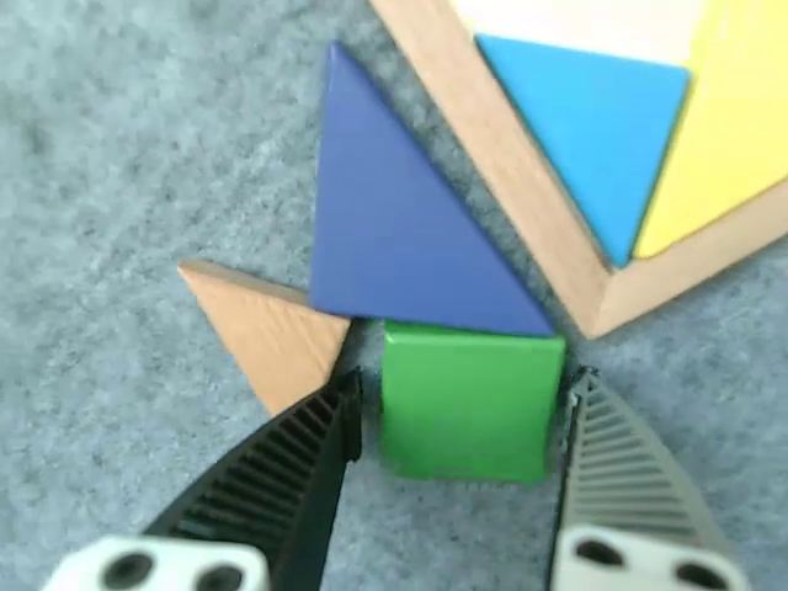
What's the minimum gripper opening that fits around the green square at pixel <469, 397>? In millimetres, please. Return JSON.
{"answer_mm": 34}
